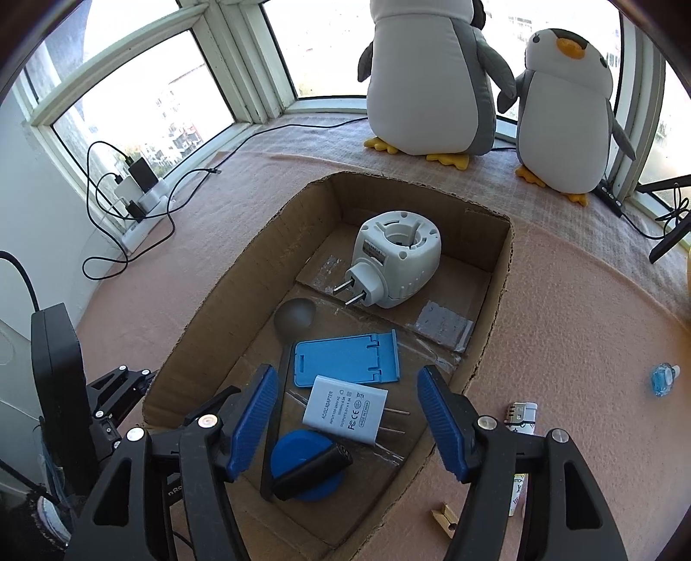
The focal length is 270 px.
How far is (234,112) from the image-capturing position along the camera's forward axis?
0.487 metres

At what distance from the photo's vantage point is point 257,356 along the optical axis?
0.210 metres

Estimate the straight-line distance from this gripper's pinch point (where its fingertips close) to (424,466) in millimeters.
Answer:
59

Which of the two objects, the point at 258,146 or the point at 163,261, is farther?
the point at 258,146

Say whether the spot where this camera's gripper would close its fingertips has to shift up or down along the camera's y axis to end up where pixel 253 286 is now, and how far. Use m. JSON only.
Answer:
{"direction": "up", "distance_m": 0.047}

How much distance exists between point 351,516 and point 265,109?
2.374 feet

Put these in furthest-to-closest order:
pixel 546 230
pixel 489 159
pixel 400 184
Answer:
1. pixel 489 159
2. pixel 546 230
3. pixel 400 184

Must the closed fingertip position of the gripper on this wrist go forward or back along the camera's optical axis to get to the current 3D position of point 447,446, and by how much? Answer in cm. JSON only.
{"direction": "back", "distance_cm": 5.7}

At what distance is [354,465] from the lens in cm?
15.2

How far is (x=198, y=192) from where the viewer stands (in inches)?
15.94

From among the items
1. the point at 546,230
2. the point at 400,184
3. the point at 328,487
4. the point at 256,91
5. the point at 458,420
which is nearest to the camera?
the point at 458,420

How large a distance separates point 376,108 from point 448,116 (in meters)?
0.097

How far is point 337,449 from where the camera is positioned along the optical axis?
13.2cm

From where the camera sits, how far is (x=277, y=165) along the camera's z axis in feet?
1.216

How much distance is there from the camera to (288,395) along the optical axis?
0.186 m

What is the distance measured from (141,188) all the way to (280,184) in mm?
302

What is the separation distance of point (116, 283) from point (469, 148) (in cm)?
58.5

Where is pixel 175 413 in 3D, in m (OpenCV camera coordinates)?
(-0.136, 0.090, 0.167)

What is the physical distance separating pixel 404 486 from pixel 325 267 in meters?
0.184

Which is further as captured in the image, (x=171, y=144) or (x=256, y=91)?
(x=256, y=91)

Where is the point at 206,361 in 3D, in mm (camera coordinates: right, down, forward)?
(-110, 49, 186)

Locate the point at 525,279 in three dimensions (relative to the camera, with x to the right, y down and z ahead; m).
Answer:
(0.154, -0.018, 0.192)

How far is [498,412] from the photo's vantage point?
0.495 ft

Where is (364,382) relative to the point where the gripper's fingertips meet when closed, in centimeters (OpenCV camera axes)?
(1.1, 2.0, 4.8)

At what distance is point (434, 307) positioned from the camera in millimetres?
194

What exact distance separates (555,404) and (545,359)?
3.6 cm

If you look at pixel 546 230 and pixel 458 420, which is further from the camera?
pixel 546 230
